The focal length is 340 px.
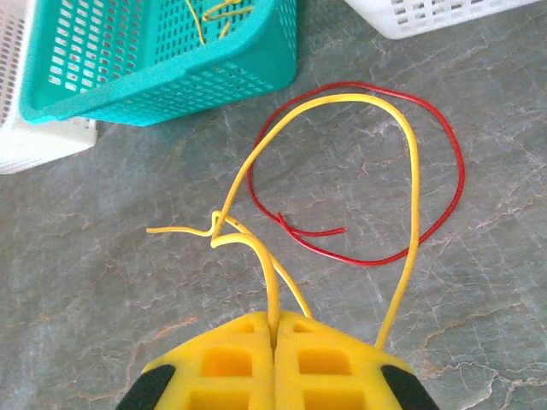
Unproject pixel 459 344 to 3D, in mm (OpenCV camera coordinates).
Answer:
(109, 85, 198)

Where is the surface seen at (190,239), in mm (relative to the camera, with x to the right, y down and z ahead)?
(-81, 35, 312)

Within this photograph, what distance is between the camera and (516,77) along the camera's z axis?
0.692ft

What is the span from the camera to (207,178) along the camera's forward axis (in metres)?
0.315

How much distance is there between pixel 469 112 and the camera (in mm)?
220

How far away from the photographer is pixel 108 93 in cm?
23.4

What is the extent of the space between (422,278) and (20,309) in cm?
47.8

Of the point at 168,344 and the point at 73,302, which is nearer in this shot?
the point at 168,344

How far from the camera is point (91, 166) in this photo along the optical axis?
1.337 feet

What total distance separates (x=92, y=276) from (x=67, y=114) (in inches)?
7.54

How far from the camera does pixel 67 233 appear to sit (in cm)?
40.4

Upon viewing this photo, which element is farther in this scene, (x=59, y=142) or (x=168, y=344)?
(x=59, y=142)

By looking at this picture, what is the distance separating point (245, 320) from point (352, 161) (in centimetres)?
19.1

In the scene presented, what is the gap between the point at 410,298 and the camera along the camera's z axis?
21.5cm

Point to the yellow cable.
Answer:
[342, 98]

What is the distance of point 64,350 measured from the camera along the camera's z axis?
0.366 metres

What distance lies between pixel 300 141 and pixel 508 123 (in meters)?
0.143

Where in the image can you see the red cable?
[462,172]
